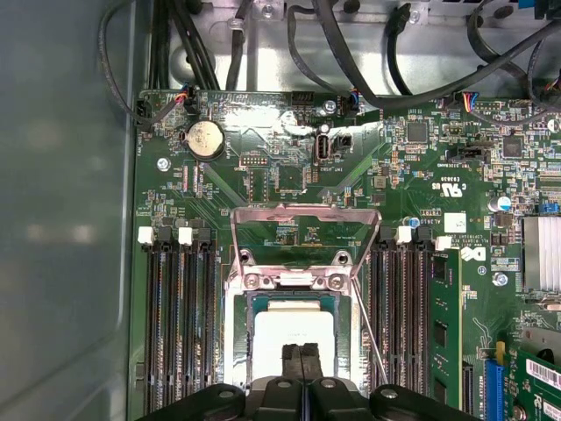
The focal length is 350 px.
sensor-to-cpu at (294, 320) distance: 188 mm
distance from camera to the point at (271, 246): 198 mm
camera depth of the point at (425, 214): 202 mm
